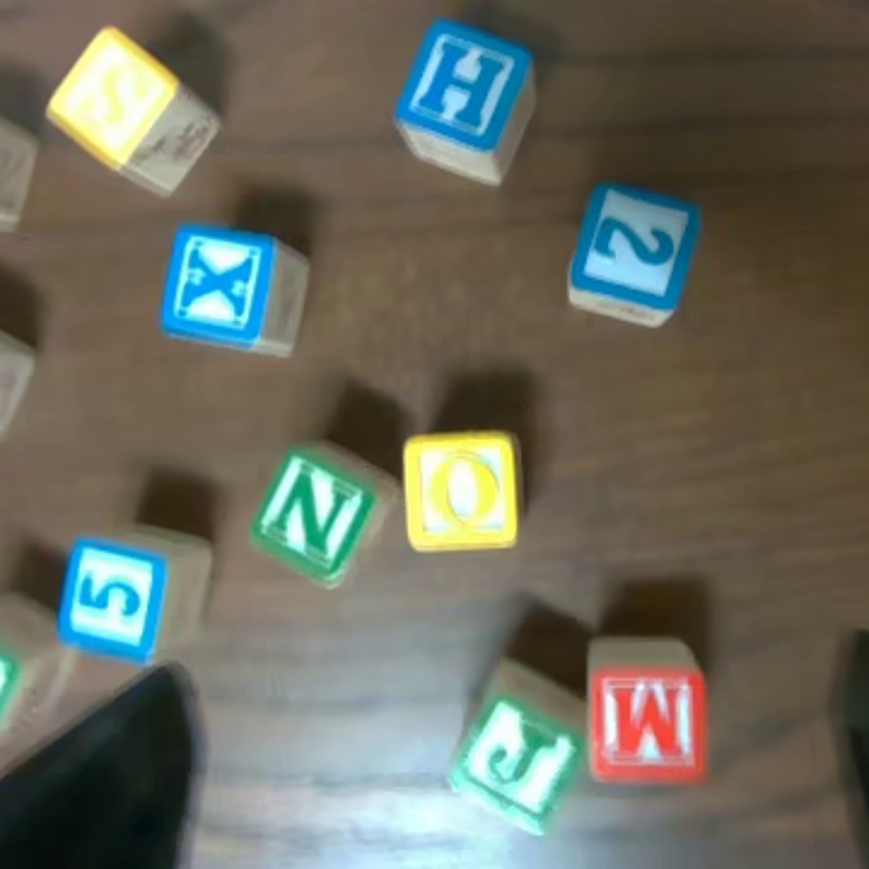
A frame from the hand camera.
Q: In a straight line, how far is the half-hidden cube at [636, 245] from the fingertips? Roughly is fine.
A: The half-hidden cube at [636, 245] is 15 cm away.
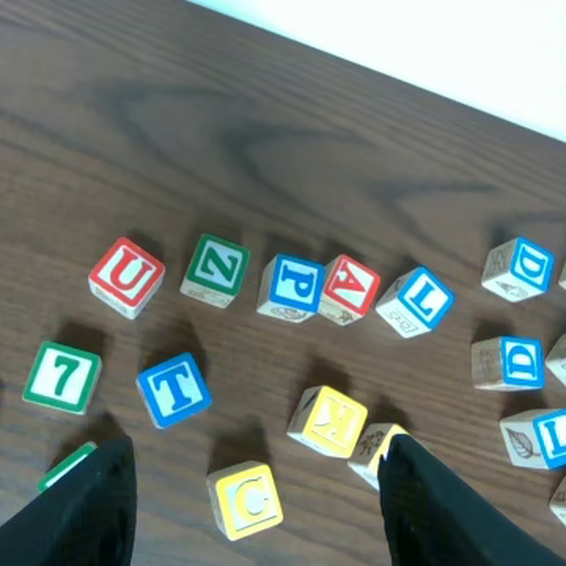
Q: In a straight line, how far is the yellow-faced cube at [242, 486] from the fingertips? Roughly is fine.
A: The yellow-faced cube at [242, 486] is 18 cm away.
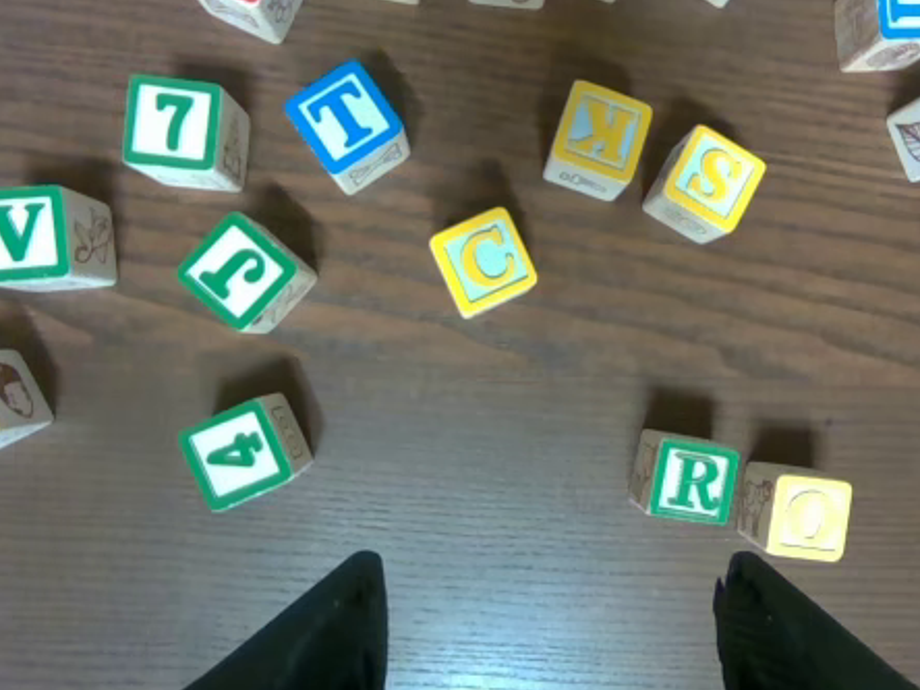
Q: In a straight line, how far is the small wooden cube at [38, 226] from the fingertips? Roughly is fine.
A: The small wooden cube at [38, 226] is 22 cm away.
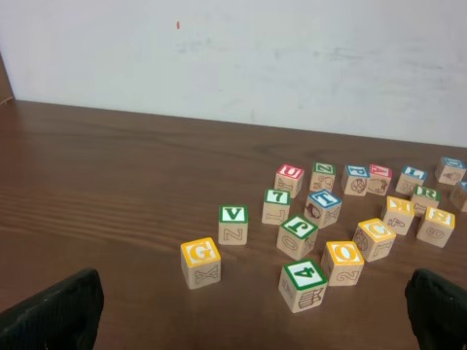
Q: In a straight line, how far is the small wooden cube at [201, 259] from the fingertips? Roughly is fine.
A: The small wooden cube at [201, 259] is 19 cm away.
